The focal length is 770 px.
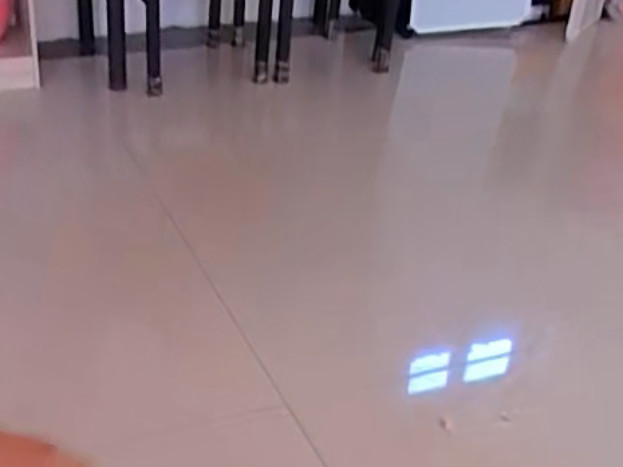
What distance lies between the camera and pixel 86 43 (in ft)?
7.272

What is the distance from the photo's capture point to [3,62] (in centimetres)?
178.2

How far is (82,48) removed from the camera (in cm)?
222.0

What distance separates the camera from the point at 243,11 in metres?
2.250

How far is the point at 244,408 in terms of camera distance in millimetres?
1047

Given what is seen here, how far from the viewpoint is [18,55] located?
1816mm

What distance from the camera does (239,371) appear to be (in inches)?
53.18

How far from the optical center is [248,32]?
7.730 ft

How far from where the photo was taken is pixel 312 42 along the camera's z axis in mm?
2592

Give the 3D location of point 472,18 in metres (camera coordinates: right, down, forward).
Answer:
(0.533, -0.741, 2.771)
